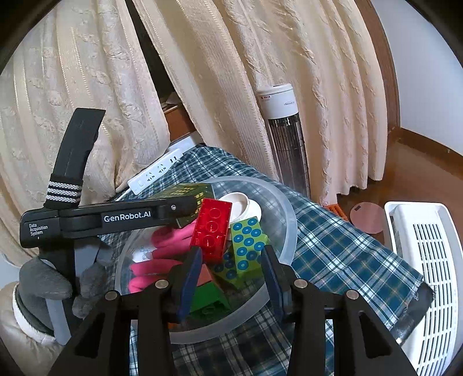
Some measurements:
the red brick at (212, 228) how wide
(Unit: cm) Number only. 3.2
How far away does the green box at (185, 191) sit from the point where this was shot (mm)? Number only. 204
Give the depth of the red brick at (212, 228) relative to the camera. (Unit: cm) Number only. 16.9
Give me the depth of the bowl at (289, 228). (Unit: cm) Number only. 15.0
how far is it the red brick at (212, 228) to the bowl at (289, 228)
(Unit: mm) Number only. 71
